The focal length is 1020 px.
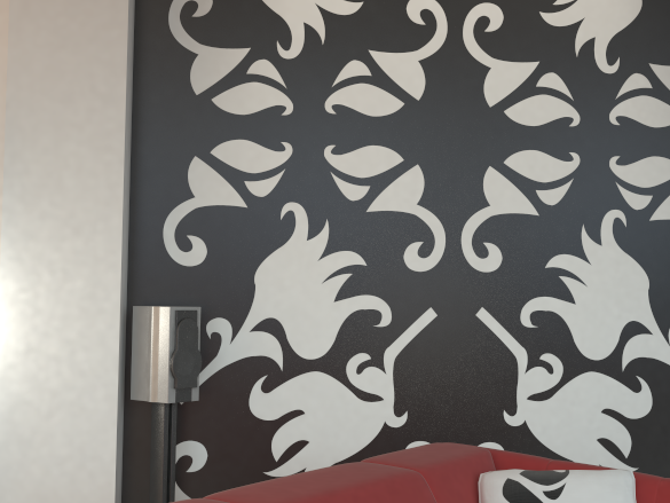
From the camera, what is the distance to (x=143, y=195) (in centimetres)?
373

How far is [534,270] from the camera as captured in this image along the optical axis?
12.7 ft

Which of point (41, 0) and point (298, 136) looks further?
point (298, 136)

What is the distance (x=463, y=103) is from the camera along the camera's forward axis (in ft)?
12.7

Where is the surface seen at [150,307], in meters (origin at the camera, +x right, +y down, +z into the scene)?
(-0.63, 0.19, 3.50)

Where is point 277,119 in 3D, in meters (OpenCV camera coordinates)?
(-0.21, -0.49, 3.79)

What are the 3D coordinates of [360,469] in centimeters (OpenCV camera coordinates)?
(6, 52, 244)

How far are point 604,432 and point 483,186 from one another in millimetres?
1047

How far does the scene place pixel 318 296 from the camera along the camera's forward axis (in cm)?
377

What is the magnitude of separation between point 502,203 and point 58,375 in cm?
173

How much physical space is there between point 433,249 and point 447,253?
0.06m

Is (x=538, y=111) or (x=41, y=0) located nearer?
(x=41, y=0)

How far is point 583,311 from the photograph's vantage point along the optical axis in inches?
152

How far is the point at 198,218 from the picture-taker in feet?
12.3

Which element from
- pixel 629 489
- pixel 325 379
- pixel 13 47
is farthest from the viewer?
pixel 325 379

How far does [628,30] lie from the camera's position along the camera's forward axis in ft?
12.9

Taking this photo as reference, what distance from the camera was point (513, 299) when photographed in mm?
3842

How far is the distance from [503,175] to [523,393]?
0.83 m

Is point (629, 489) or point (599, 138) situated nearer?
point (629, 489)

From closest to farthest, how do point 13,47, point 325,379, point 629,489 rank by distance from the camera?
1. point 629,489
2. point 13,47
3. point 325,379

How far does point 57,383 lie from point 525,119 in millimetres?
1963

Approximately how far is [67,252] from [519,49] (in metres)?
1.85

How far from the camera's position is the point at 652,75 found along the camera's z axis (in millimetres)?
3938
